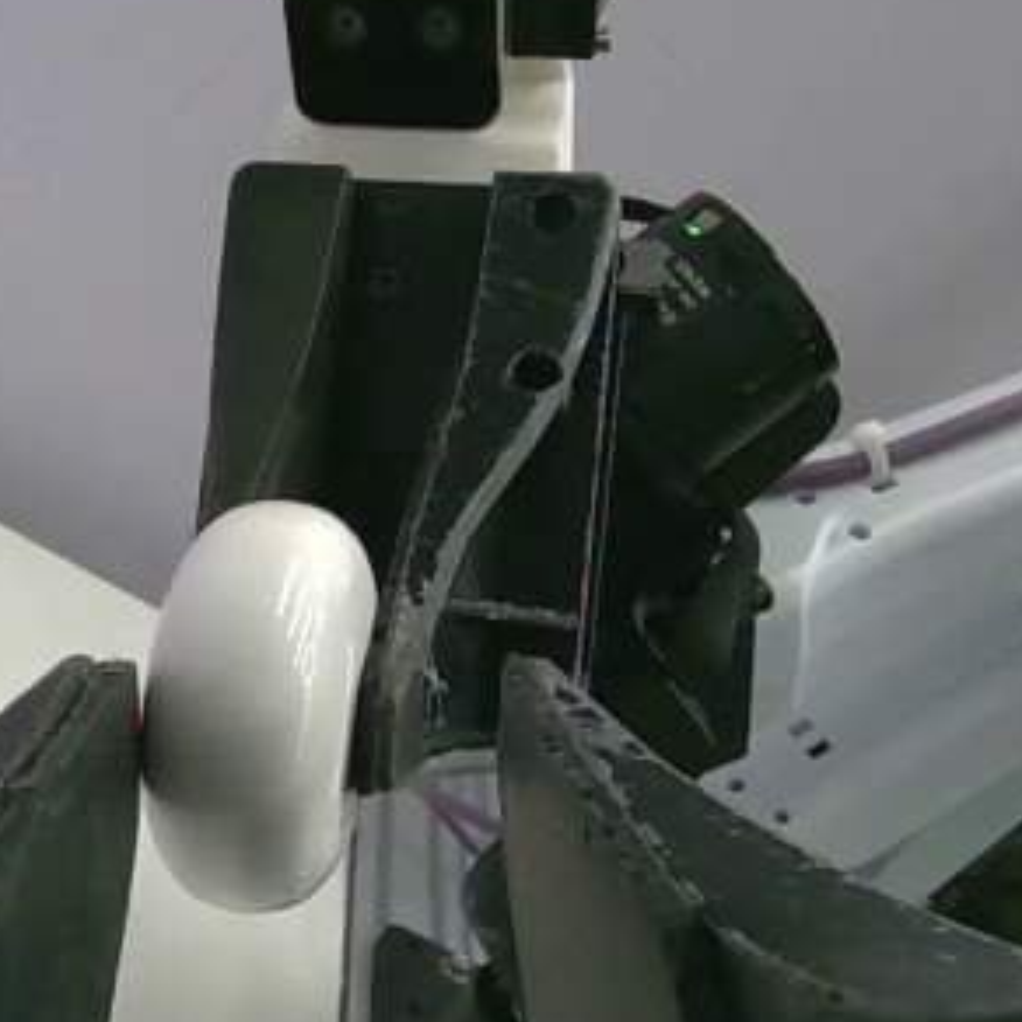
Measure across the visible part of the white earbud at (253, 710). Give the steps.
Real size: about 4.6 cm
Edges: (231, 906), (277, 503)
Apparent size = sqrt((277 - 231)^2 + (906 - 503)^2) = 406 px
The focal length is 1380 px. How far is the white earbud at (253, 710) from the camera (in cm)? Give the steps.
Distance = focal length * real size / apparent size = 1380 * 4.6 / 406 = 15.6 cm
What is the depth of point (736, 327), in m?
0.304
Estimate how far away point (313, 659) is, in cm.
14.7
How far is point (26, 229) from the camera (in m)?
0.711
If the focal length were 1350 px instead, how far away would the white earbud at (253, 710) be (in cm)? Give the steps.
Distance = focal length * real size / apparent size = 1350 * 4.6 / 406 = 15.3 cm
